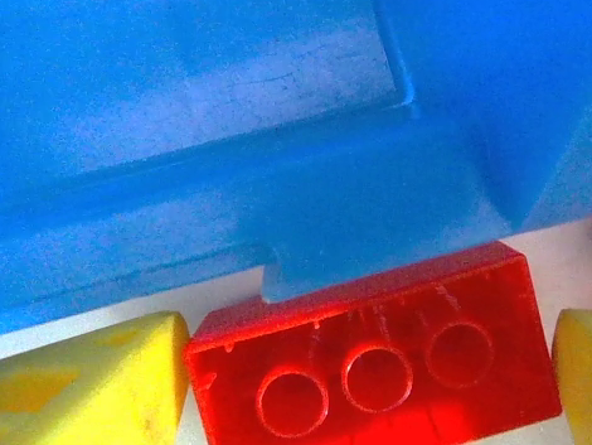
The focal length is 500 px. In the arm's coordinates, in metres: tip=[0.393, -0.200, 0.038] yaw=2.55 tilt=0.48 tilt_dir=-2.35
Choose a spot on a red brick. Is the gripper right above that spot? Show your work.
Red brick: at (375, 354)
Spot straight below the gripper: (371, 336)
Gap right in the picture: about 0.001 m
Gap up in the picture: about -0.001 m
Picture right, in the arm's axes = (cos(yaw), sin(yaw)) = (cos(2.55), sin(2.55)) = (-0.830, 0.558)
Picture up, in the arm's axes = (-sin(yaw), cos(yaw)) = (-0.558, -0.830)
Move = gap right * picture right + gap up * picture up = 0.001 * (-0.830, 0.558) + (-0.001) * (-0.558, -0.830) = (0.000, 0.001) m
New position = tip + move = (0.393, -0.200) + (0.000, 0.001) = (0.393, -0.199) m
Length of the move = sqrt(0.000^2 + 0.001^2) = 0.001 m
Lined up (within 0.02 m)? 0.001 < 0.02, so yes
